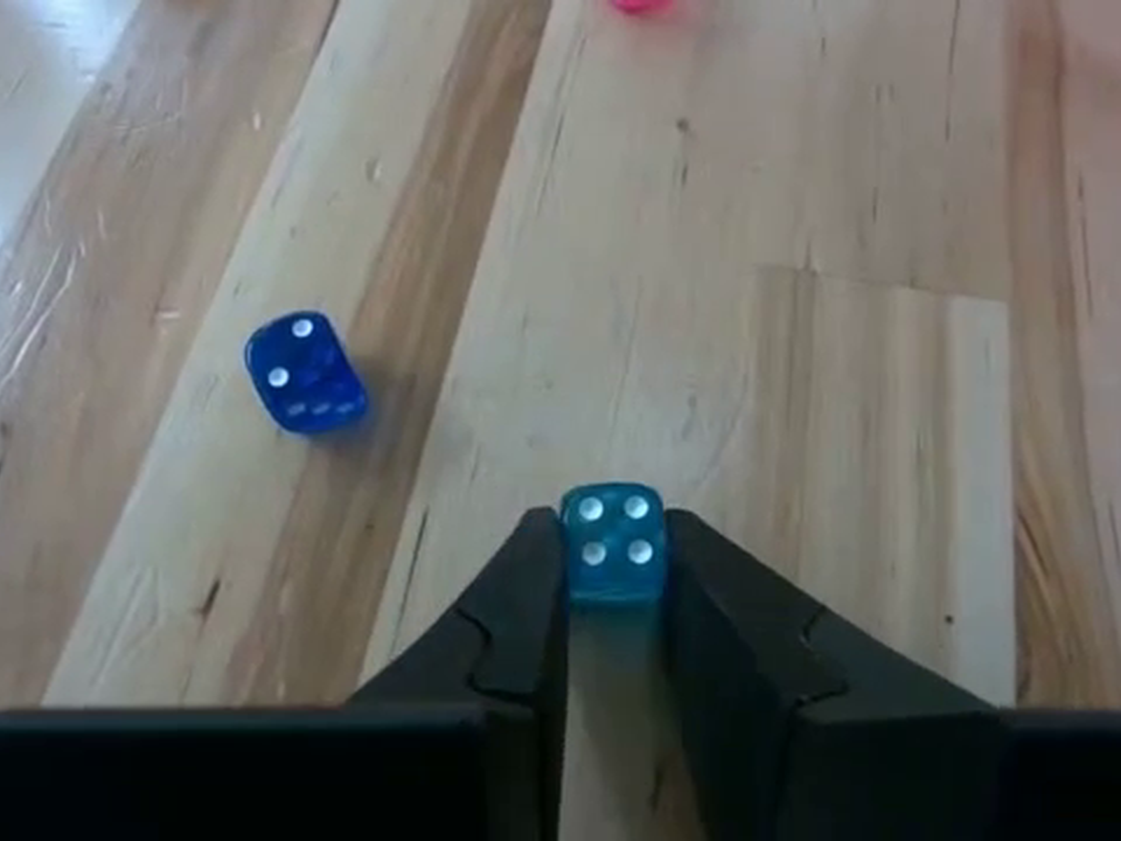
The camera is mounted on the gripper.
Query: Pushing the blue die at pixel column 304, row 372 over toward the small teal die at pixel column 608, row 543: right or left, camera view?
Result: Right.
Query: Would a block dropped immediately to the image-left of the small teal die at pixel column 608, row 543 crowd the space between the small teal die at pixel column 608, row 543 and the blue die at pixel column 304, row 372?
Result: Yes.
